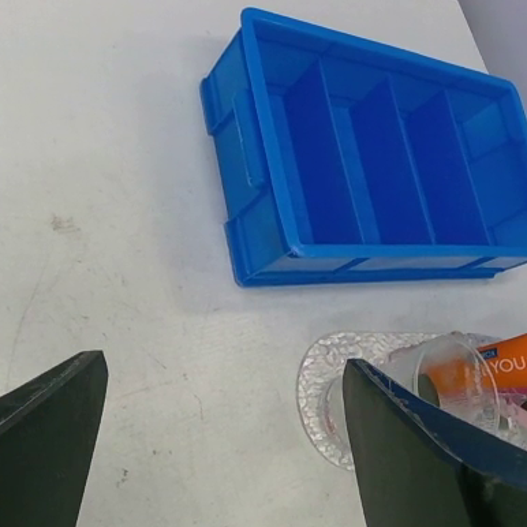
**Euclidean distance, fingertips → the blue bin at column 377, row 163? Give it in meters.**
It's 0.419 m.

